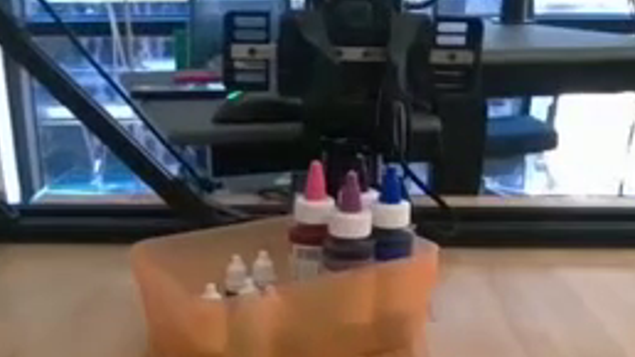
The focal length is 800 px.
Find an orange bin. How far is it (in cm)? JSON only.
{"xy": [331, 318], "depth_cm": 51.4}
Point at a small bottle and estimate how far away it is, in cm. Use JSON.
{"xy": [348, 247], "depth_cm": 52.6}
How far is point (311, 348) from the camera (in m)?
0.512
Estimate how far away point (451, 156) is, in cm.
106.5
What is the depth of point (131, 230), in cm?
75.6
